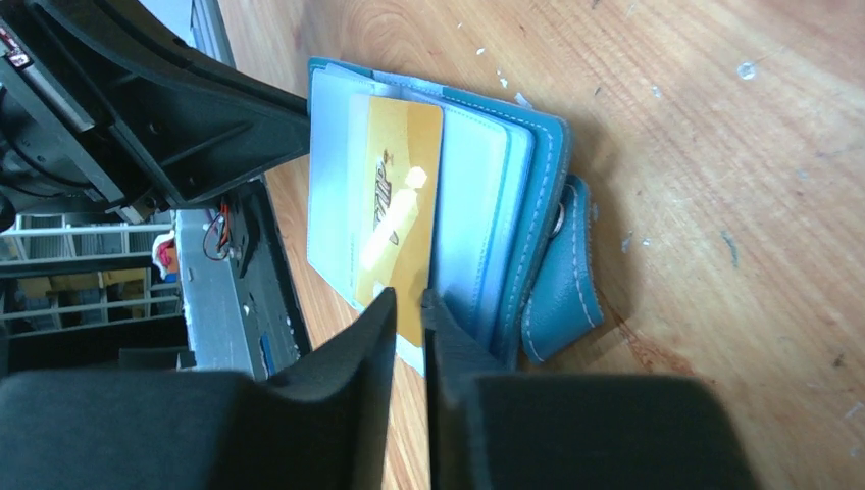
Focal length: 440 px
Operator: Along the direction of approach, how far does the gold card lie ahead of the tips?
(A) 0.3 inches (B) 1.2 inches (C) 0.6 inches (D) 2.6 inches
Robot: B
